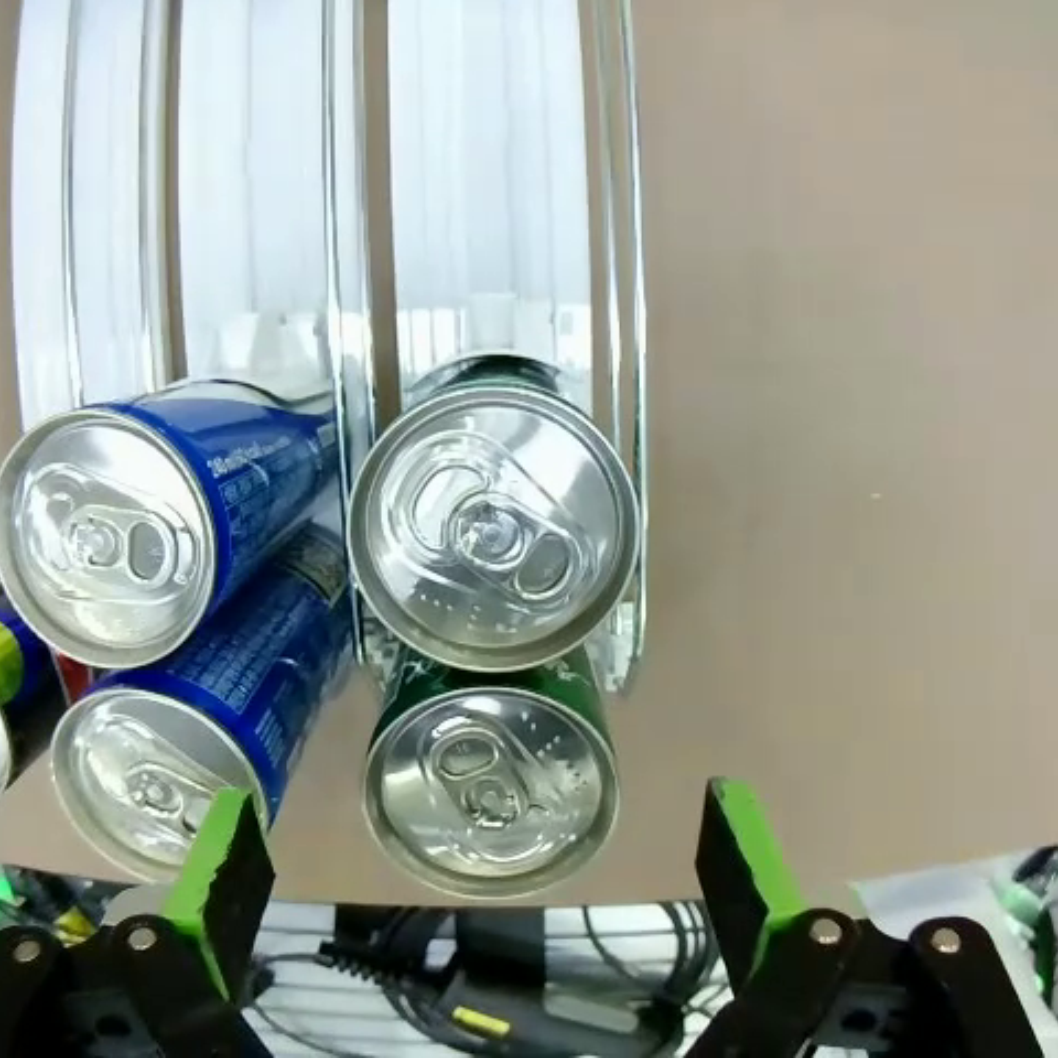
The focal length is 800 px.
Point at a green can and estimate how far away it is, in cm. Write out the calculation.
Location: (492, 772)
Edges: (366, 774), (615, 771)
Size in the image = √((615 - 366)² + (774 - 771)²) = 249 px
True size ≈ 4.9 cm
Depth = focal length · true size / size in the image = 800 · 4.9 / 249 = 15.7 cm
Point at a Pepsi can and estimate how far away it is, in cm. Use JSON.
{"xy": [139, 508], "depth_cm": 13.9}
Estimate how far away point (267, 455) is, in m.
0.178
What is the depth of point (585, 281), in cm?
25.5
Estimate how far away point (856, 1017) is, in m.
0.083
